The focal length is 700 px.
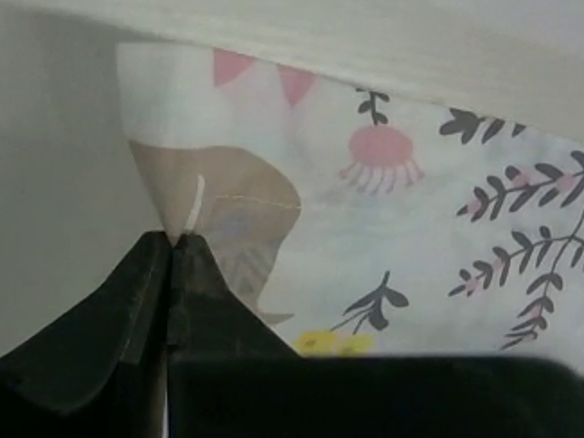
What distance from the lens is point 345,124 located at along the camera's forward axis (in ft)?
0.75

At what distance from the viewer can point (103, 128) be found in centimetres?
20.6

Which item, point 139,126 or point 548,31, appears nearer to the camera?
point 139,126

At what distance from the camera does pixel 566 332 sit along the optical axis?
27.1 cm

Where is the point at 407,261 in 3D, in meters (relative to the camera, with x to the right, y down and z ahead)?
(0.037, 0.014, 0.241)

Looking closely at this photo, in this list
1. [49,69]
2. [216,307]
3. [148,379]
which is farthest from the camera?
[49,69]

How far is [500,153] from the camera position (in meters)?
0.25

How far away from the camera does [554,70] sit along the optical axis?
258 mm

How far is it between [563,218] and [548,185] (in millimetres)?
13

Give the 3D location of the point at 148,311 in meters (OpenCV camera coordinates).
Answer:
(-0.020, 0.013, 0.098)

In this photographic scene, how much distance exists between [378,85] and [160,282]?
14.4 cm

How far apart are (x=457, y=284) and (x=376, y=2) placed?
9.8 cm

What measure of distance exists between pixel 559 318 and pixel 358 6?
134 mm

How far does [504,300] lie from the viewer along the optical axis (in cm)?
25.7

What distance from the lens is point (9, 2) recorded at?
0.19 metres

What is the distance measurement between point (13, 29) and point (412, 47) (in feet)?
0.42

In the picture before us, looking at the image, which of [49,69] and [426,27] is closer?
[49,69]

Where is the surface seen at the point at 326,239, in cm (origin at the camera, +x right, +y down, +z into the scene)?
(1.0, 0.6, 23.0)

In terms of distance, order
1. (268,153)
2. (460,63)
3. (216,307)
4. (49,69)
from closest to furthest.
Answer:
(216,307) < (49,69) < (268,153) < (460,63)

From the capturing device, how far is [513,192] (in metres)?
0.25

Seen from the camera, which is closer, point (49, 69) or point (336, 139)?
point (49, 69)

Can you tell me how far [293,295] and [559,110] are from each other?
0.12m

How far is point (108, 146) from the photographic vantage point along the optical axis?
0.21 metres
